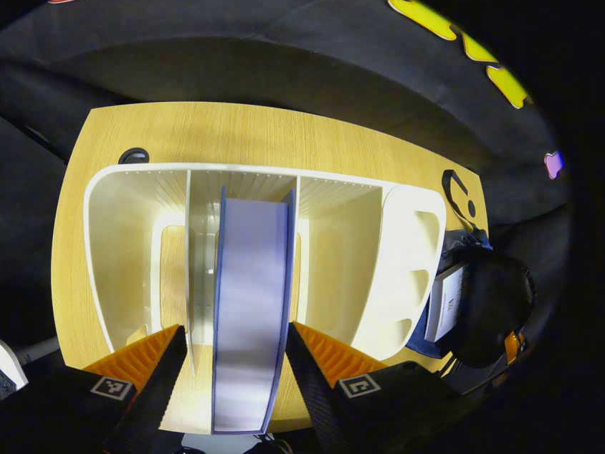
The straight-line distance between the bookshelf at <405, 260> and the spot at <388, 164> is 30.7 cm.
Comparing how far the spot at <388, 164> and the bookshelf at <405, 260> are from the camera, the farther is the spot at <388, 164>.
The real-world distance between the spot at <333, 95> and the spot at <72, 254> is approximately 54.1 cm.
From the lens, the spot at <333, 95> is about 34.9 cm away.
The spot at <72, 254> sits 22.1 cm from the camera.
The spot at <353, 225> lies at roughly 24.4 cm from the camera.
